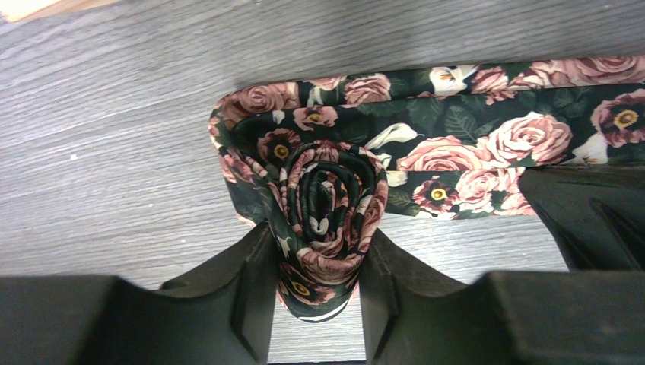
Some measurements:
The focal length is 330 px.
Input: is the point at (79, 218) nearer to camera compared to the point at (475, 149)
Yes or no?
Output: no
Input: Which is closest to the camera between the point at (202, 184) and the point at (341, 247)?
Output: point at (341, 247)
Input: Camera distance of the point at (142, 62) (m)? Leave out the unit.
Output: 0.140
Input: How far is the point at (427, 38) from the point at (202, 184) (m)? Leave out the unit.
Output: 0.128
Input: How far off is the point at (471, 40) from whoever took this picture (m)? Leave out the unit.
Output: 0.122
